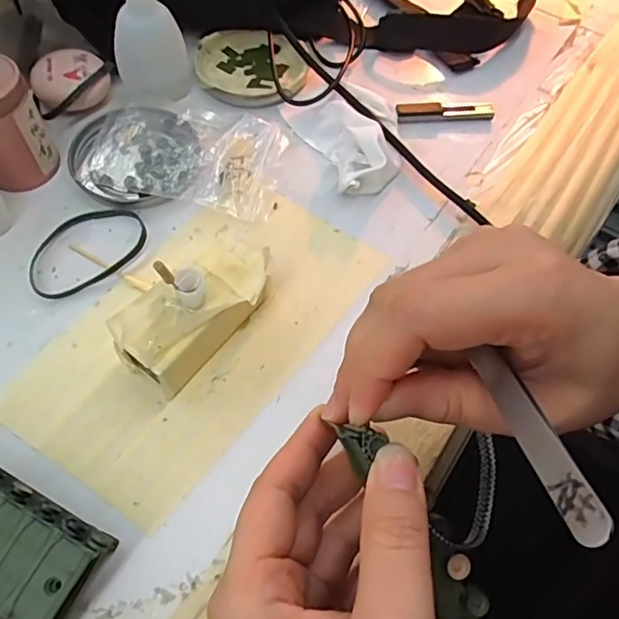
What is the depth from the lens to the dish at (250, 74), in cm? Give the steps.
Edge pixels: (195, 69), (307, 69)
Actual size across the view ≈ 8.1 cm
Size in the image = 307 - 195 = 112 px
Focal length ≈ 540 px
Distance from the camera = focal length * actual size / size in the image = 540 * 8.1 / 112 = 39.1 cm
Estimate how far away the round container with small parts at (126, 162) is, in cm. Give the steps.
Edge pixels: (67, 156), (200, 156)
Actual size across the view ≈ 8.4 cm
Size in the image = 200 - 67 = 133 px
Distance from the camera = focal length * actual size / size in the image = 540 * 8.4 / 133 = 34.1 cm
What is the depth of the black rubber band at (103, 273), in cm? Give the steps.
Edge pixels: (29, 281), (144, 223)
Actual size across the view ≈ 7.4 cm
Size in the image = sqrt((144 - 29)^2 + (281 - 223)^2) = 129 px
Distance from the camera = focal length * actual size / size in the image = 540 * 7.4 / 129 = 31.0 cm
